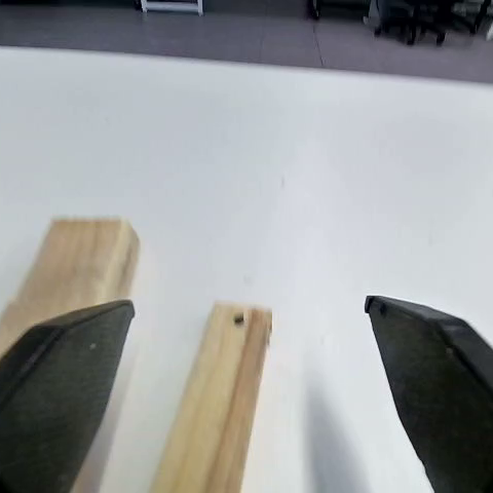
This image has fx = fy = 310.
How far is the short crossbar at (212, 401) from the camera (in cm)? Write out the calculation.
Physical span ~ 2.6 cm
Edge pixels: (183, 395), (255, 410)
Span in the image = sqrt((255 - 183)**2 + (410 - 395)**2) = 74 px
Distance from the camera = focal length * physical span / span in the image = 310 * 2.6 / 74 = 10.9 cm
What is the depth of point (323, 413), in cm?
12.5
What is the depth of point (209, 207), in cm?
20.0
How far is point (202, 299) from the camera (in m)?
0.16
